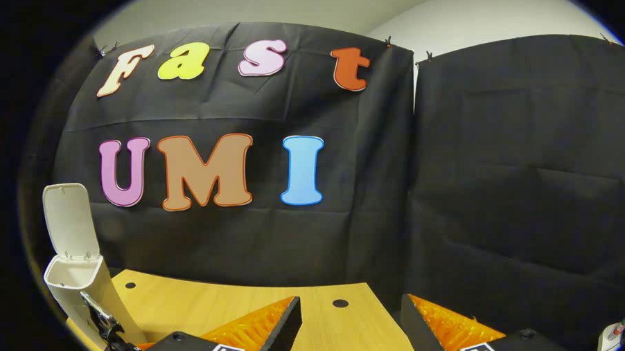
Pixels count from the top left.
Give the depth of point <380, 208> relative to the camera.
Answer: Seen from the camera, point <380, 208> lies at a depth of 865 mm.
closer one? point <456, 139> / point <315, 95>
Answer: Out of point <456, 139> and point <315, 95>, closest to the camera is point <456, 139>.
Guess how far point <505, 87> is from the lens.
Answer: Seen from the camera, point <505, 87> lies at a depth of 523 mm.
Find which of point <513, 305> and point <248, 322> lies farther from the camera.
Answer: For point <513, 305> versus point <248, 322>, the deeper object is point <513, 305>.
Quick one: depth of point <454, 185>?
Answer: The camera is separated from point <454, 185> by 689 mm.
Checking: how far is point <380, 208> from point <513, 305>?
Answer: The 3D distance between point <380, 208> and point <513, 305> comes to 649 mm.
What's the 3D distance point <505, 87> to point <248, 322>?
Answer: A straight line from point <505, 87> to point <248, 322> would be 927 mm long.
